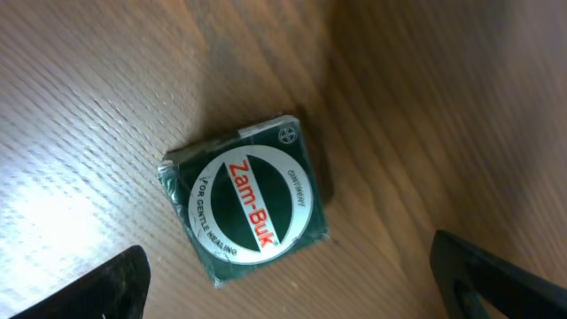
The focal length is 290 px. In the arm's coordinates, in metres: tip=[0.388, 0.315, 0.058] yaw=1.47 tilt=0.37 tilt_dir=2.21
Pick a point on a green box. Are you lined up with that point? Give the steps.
Green box: at (239, 182)
Where the gripper would land: (260, 224)
Gap right in the picture ~ -0.009 m
Gap up in the picture ~ 0.019 m
Picture right, in the arm's axes = (cos(yaw), sin(yaw)) = (cos(1.47), sin(1.47)) = (0.101, 0.995)
Picture up, in the arm's axes = (-sin(yaw), cos(yaw)) = (-0.995, 0.101)
Move = gap right * picture right + gap up * picture up = -0.009 * (0.101, 0.995) + 0.019 * (-0.995, 0.101) = (-0.020, -0.007) m
New position = tip + move = (0.388, 0.315) + (-0.020, -0.007) = (0.368, 0.308) m
Length of the move = sqrt((-0.020)**2 + (-0.007)**2) = 0.021 m
Lined up (within 0.02 m)? 0.021 >= 0.02, so no
